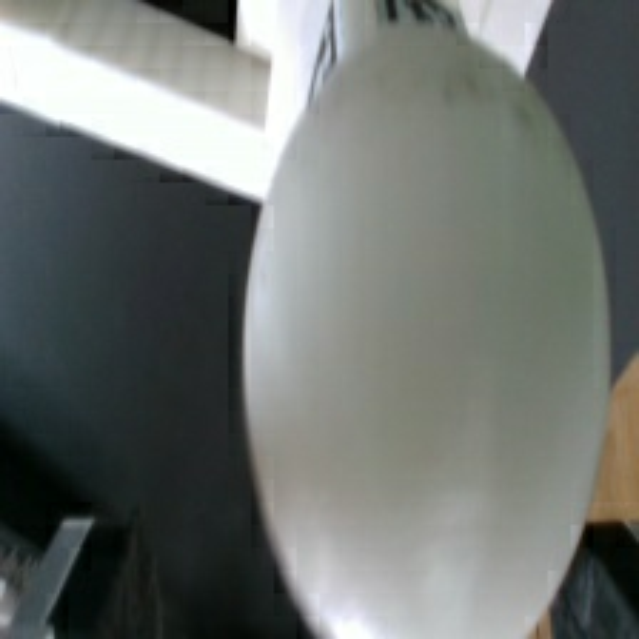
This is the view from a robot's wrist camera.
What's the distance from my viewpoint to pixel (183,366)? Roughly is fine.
I'd say 28 centimeters.
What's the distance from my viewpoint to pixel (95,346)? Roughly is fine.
I'd say 28 centimeters.
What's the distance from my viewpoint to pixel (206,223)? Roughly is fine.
I'd say 24 centimeters.
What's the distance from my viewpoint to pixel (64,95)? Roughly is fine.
I'd say 17 centimeters.
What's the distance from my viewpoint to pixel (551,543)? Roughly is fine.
I'd say 6 centimeters.
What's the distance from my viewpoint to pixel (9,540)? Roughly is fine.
I'd say 31 centimeters.
